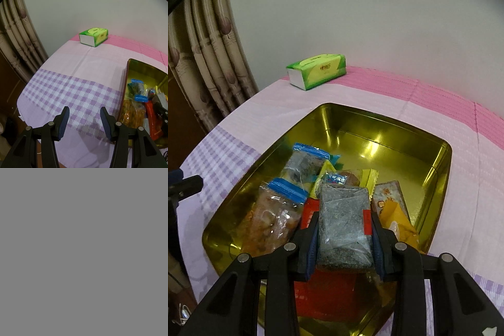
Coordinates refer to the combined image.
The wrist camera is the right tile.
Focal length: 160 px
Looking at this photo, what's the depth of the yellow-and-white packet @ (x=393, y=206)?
11.2 cm.
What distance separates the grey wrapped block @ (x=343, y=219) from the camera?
9.9 cm.
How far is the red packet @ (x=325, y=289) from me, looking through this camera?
9.4 cm.
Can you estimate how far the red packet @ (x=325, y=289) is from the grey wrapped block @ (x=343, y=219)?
6.0 cm.
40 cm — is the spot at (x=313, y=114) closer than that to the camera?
Yes.
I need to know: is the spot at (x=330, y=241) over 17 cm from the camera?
No.
